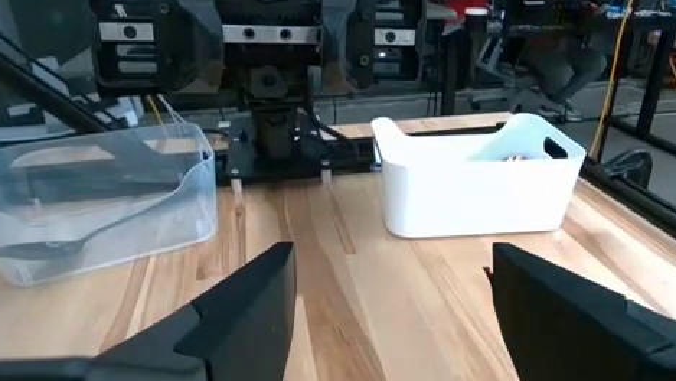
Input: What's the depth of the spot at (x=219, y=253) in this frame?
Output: Maybe 17.5 in.
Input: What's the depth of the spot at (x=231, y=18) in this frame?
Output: Maybe 10.2 in.
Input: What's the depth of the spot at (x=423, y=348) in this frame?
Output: Maybe 13.0 in.
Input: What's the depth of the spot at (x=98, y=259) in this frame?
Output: Maybe 16.7 in.
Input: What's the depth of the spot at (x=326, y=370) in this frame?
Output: Maybe 12.4 in.
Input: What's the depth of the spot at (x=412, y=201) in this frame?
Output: Maybe 16.9 in.
